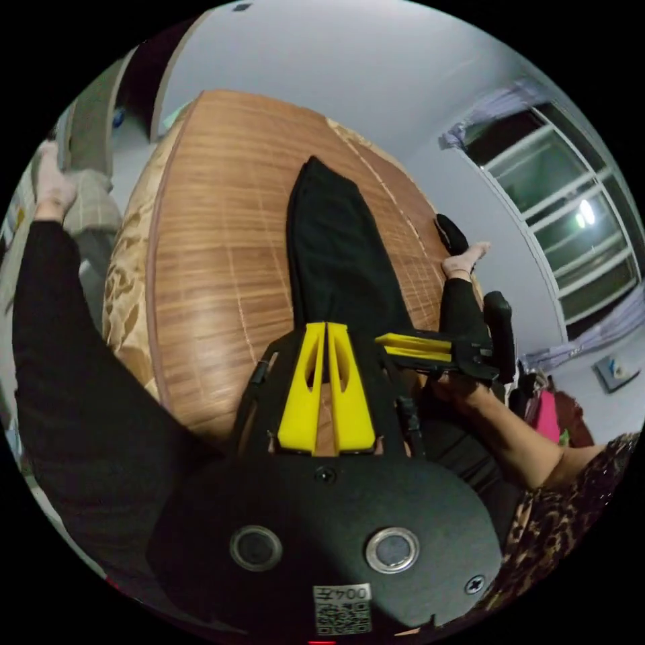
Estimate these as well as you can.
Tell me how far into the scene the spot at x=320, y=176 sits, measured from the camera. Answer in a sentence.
In this image, the depth of the spot at x=320, y=176 is roughly 524 mm.
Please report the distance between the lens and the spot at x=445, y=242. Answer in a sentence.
The spot at x=445, y=242 lies at roughly 1123 mm from the camera.
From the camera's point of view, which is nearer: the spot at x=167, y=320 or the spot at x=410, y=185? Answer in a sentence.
From the camera's viewpoint, the closer of the spot at x=167, y=320 and the spot at x=410, y=185 is the spot at x=167, y=320.
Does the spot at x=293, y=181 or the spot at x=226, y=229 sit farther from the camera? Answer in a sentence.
Of the spot at x=293, y=181 and the spot at x=226, y=229, the one farther from the camera is the spot at x=293, y=181.
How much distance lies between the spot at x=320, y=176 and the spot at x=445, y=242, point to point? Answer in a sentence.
A straight line from the spot at x=320, y=176 to the spot at x=445, y=242 would be 1065 mm long.
